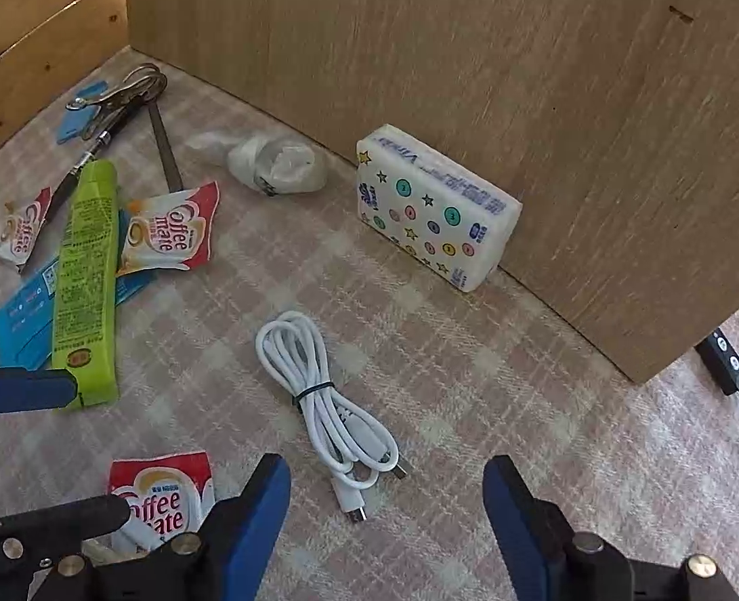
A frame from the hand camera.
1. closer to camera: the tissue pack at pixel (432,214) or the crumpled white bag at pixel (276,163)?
tissue pack
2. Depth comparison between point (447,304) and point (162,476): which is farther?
point (447,304)
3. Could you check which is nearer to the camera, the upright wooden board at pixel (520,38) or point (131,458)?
upright wooden board at pixel (520,38)
